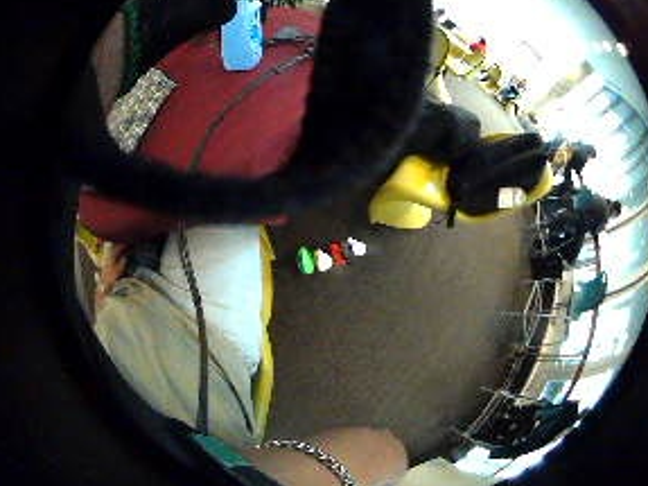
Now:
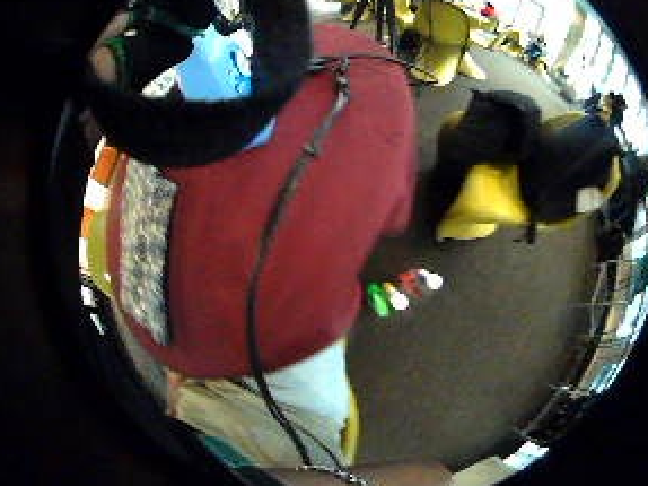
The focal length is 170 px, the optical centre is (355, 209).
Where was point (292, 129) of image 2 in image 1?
[266, 66]
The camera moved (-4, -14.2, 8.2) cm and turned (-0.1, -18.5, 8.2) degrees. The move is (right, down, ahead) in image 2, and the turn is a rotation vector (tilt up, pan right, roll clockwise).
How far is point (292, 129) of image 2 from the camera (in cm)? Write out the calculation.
Same point in image 1: (266, 66)
Lens distortion: too large to triangulate
Depth ≈ 18.2 cm
